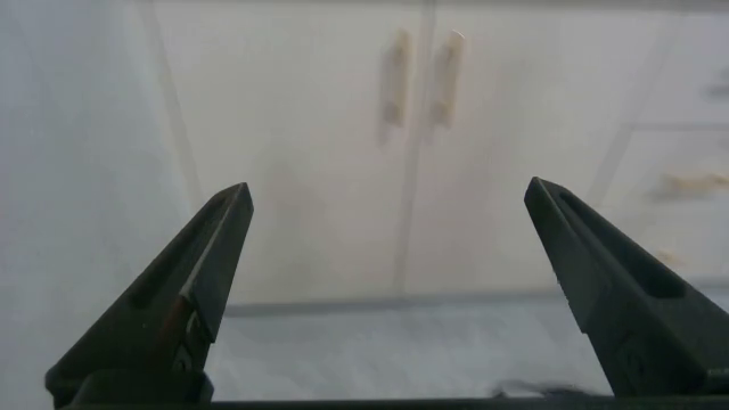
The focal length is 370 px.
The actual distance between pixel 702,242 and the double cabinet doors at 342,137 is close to 992 millimeters.
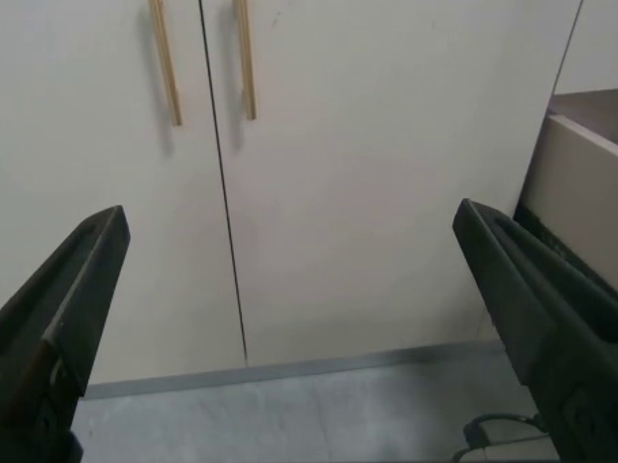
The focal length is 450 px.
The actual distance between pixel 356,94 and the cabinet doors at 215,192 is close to 213 millimeters.
